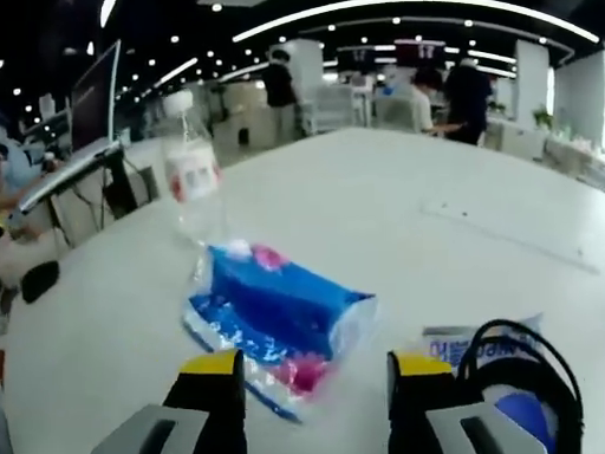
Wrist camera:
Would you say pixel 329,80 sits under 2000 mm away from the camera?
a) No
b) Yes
a) No
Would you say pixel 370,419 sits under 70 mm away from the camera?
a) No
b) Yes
a) No
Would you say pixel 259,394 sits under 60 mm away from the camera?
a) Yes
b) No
b) No
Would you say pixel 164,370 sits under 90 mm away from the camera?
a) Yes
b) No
b) No
